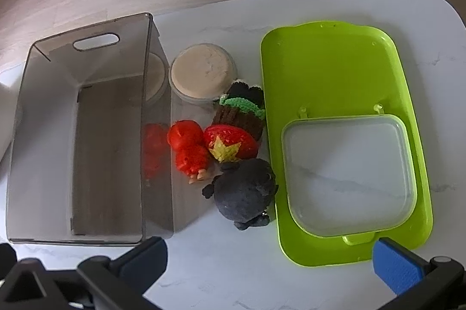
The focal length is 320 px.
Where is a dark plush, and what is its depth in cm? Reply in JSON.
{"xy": [245, 194], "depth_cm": 39.3}
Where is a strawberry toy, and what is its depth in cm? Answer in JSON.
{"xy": [231, 138], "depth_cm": 41.2}
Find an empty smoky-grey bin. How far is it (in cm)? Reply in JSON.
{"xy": [85, 143], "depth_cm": 46.1}
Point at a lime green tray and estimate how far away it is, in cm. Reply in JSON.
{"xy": [333, 70], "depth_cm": 51.0}
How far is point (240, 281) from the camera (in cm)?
42.8
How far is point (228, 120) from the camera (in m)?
0.42
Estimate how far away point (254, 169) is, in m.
0.40
